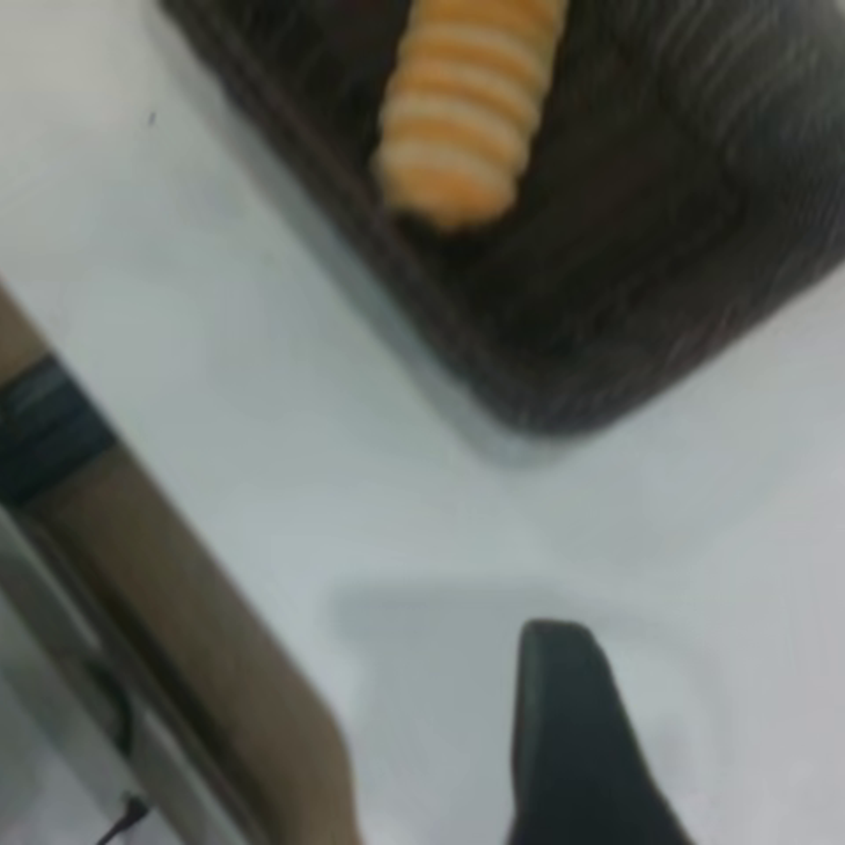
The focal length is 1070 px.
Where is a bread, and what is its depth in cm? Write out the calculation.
Position in the image: (470, 83)
Endpoints: (390, 83), (538, 124)
Apparent size = sqrt((538 - 390)^2 + (124 - 83)^2) = 154 px
Real size: about 6.2 cm
Depth = focal length * real size / apparent size = 1070 * 6.2 / 154 = 43.1 cm
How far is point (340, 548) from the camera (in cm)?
45.9
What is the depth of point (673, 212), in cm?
46.8
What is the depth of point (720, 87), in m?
0.444
